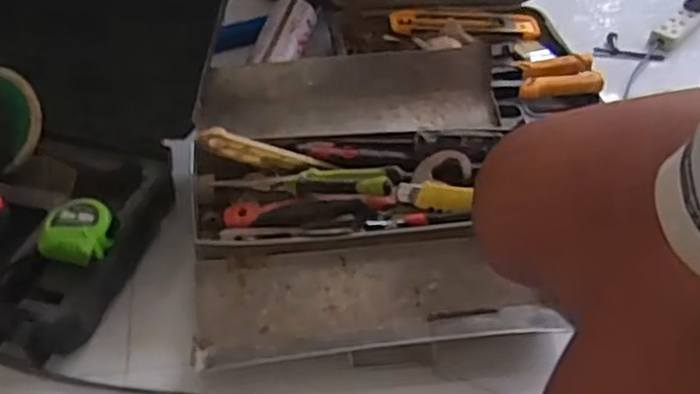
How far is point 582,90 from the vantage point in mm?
930

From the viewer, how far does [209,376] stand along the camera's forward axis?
66.9 centimetres

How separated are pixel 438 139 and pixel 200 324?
1.086ft

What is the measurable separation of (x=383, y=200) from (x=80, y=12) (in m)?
0.46

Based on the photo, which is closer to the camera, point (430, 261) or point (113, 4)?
point (430, 261)

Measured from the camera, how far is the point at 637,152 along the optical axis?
0.48 metres

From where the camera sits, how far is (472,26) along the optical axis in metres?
1.06

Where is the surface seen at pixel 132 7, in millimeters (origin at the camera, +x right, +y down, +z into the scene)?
(-266, -231, 886)

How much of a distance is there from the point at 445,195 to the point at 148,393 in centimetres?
35.1

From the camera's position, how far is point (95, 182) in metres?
0.81

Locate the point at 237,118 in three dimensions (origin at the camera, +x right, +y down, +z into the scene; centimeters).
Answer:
(-13.5, -9.4, 86.4)

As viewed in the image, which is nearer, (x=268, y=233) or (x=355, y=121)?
(x=268, y=233)

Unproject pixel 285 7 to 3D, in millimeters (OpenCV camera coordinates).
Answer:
(-89, -262, 1004)

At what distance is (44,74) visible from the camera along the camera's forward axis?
0.91 metres

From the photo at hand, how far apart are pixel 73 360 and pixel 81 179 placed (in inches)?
8.67

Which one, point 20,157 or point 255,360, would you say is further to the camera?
point 20,157

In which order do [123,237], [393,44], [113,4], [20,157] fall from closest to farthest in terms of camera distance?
[123,237] → [20,157] → [113,4] → [393,44]

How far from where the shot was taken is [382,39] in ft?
3.35

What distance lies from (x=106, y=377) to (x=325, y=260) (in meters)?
0.24

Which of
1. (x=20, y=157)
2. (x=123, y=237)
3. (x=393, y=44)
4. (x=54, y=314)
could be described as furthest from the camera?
(x=393, y=44)

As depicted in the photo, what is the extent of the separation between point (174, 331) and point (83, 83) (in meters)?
0.38

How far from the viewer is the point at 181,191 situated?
801 millimetres

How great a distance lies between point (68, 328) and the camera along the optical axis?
2.141 feet
